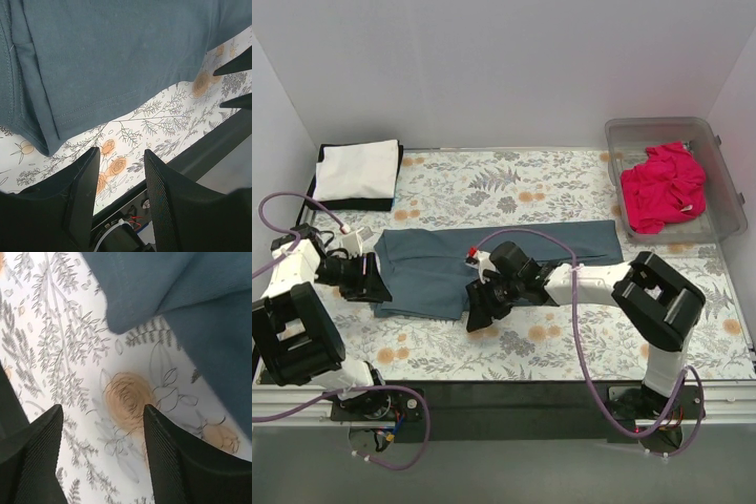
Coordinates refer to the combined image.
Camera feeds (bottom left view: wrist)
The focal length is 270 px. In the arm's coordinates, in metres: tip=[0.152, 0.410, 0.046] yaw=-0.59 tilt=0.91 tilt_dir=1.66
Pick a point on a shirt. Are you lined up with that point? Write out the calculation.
Shirt: pixel (242, 291)
Spot straight below the gripper: (130, 399)
Error right in the image ≈ 0.064 m
Error up in the image ≈ 0.061 m
Image right, in the arm's axes = (cos(yaw), sin(yaw)) = (cos(-0.59), sin(-0.59)) = (0.831, -0.556)
Image up, in the arm's axes = (-sin(yaw), cos(yaw)) = (0.556, 0.831)
Move = error right × image right + error up × image up = 0.064 × (0.831, -0.556) + 0.061 × (0.556, 0.831) = (0.087, 0.015) m
New position = tip + move = (0.152, 0.410) + (0.087, 0.015) = (0.239, 0.425) m
Length of the move = √(0.087² + 0.015²) = 0.088 m
Lined up (within 0.02 m)? 0.088 ≥ 0.02, so no
